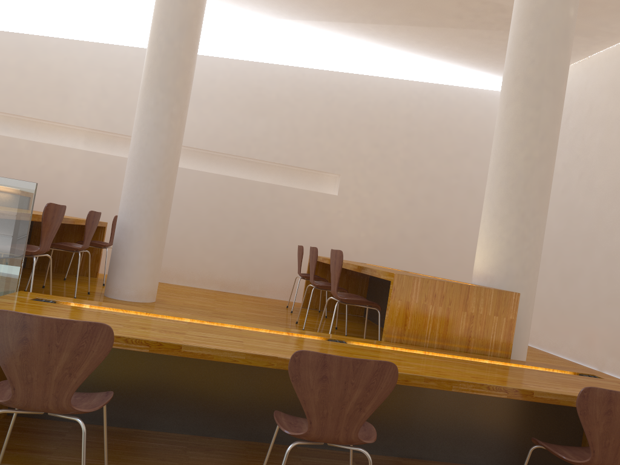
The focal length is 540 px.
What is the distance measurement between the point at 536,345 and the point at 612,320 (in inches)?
46.3

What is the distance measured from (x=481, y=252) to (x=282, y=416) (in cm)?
216

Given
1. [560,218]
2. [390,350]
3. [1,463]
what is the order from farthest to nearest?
1. [560,218]
2. [390,350]
3. [1,463]

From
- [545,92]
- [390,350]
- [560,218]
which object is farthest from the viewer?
[560,218]

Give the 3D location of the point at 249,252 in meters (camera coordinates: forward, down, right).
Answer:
(6.49, 0.25, -0.74)

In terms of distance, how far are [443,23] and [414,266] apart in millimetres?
2881

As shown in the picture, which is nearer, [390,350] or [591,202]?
[390,350]

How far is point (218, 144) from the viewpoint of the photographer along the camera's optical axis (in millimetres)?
6447

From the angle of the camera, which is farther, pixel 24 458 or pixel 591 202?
pixel 591 202

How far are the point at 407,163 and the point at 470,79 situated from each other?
1.46 m

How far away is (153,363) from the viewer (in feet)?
8.95

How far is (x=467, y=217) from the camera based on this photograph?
6.91m

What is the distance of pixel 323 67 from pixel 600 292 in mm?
4063

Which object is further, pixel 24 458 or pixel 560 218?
pixel 560 218

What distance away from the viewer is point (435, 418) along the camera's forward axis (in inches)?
116

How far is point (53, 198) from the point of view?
616cm

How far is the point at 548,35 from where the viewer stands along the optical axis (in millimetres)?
3600

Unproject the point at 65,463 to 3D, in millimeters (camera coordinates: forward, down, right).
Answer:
(2222, 956, -1014)

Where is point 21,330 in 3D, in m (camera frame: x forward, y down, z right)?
(1.69, 0.31, -0.91)

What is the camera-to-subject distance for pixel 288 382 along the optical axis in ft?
9.29

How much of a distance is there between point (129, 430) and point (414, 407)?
1.49m

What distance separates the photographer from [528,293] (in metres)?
3.57

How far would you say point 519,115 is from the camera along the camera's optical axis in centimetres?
362
